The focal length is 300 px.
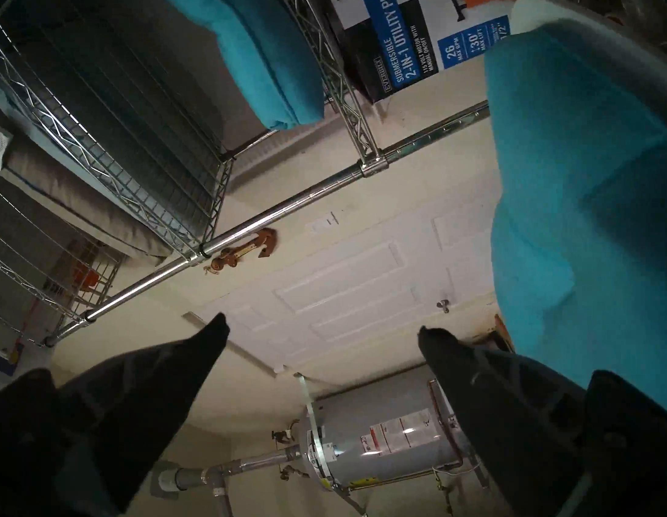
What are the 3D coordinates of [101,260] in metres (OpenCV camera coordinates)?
(-0.858, 0.007, 0.989)

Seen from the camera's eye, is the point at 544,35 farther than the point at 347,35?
No

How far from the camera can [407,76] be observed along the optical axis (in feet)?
1.36

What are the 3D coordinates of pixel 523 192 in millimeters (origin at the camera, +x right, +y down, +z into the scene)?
(144, -50, 214)

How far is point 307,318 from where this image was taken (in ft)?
5.28

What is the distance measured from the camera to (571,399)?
6.3 cm

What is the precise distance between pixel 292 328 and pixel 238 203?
860mm

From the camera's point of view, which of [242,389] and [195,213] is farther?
[242,389]

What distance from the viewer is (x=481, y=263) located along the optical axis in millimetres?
1480

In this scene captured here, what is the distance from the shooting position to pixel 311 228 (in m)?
1.16

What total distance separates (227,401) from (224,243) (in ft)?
6.78

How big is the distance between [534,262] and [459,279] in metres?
1.36

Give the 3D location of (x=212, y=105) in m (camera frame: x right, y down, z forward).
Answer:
(-0.365, -0.465, 0.844)

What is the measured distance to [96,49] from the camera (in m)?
0.46

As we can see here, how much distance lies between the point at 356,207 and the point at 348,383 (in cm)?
150.0

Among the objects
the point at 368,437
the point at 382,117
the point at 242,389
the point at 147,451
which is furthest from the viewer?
the point at 242,389

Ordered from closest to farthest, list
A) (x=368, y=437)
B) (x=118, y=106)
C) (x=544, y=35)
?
(x=544, y=35) < (x=118, y=106) < (x=368, y=437)

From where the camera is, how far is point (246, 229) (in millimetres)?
508

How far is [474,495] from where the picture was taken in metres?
1.65

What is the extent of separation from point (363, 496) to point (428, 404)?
98.8cm

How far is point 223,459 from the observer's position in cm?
252.7

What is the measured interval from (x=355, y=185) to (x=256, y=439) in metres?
2.58

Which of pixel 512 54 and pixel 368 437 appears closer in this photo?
pixel 512 54
